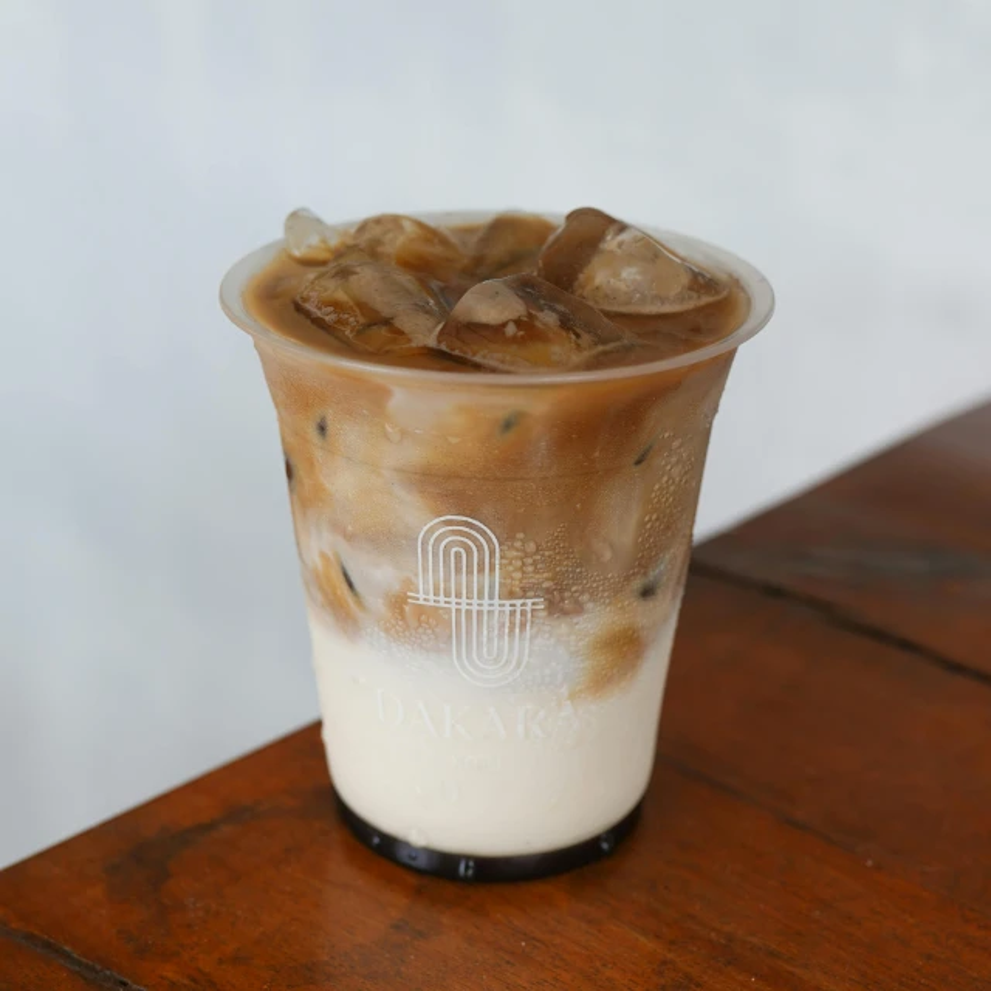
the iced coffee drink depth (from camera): 0.368 m
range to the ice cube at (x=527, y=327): 0.361 m
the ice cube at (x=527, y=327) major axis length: 0.031 m
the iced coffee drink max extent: 0.116 m
